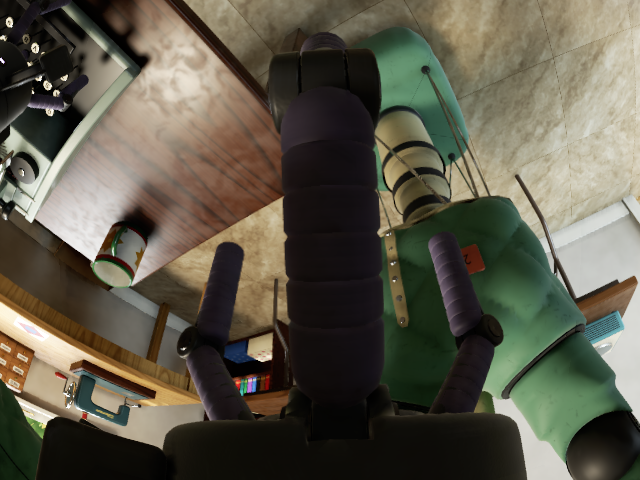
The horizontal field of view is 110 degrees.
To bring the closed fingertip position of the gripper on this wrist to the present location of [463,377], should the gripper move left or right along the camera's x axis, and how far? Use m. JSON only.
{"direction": "right", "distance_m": 0.041}

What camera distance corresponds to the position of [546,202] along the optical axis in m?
1.487

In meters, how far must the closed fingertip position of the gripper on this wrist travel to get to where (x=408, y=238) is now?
0.401

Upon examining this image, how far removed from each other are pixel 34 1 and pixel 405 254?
22.30 inches

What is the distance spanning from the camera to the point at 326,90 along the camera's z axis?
0.137 ft

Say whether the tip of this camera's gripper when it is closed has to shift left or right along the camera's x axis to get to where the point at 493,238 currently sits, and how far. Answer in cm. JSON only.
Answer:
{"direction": "right", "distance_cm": 24.0}

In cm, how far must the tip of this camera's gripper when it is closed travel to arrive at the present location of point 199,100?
33.0

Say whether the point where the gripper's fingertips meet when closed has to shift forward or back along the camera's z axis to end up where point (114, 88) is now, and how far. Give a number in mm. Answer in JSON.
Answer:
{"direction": "forward", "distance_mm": 175}

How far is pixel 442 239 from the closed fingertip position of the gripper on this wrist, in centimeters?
5.3

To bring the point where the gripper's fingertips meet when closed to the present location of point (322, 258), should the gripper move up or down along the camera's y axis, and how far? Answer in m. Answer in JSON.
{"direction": "down", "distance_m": 0.020}

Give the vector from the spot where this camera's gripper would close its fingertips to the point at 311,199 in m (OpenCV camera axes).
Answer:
(-0.006, 0.013, -0.090)

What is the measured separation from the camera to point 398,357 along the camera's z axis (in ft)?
1.365

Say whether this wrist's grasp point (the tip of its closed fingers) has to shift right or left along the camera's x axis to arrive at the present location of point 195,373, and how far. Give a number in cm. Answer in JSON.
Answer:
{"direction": "left", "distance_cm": 5.0}

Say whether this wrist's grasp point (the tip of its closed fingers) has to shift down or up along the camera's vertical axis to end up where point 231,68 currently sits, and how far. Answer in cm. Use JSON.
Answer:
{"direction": "up", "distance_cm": 18.5}

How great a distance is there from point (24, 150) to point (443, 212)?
2.022 ft

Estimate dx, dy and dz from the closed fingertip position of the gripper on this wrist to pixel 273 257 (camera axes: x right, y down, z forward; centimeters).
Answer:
(-26.1, 11.4, 168.2)

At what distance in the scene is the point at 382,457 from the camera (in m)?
0.035

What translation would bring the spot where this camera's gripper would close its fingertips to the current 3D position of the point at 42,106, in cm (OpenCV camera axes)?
(-27.7, -11.3, 9.5)

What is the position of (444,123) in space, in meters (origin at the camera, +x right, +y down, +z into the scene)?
(0.407, -0.380, 0.988)

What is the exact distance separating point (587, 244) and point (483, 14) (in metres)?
1.419
